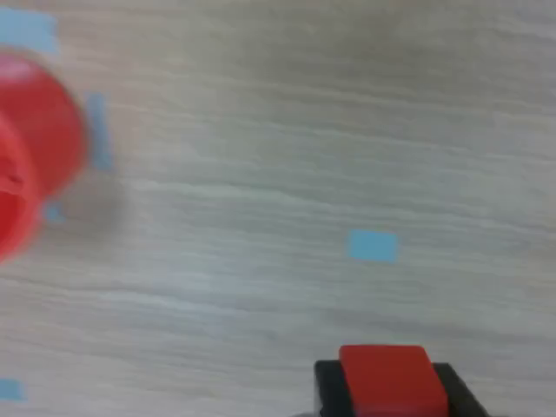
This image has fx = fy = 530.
Which has the lower depth value, the spot at pixel (135, 326) or the spot at pixel (393, 103)? the spot at pixel (393, 103)
Compute the norm of the vector from the spot at pixel (162, 127) to the spot at pixel (132, 325). Answer in millimetres. 140 millimeters
The spot at pixel (56, 270) vs the spot at pixel (162, 127), which is nearer the lens? the spot at pixel (162, 127)
Quick one: depth of the spot at pixel (512, 134), in millimetres? 273 millimeters
Report the depth value at the spot at pixel (132, 325). Answer in millimetres. 351 millimeters
What's the depth of the spot at pixel (67, 283) in this frame, in millimetres? 341 millimeters
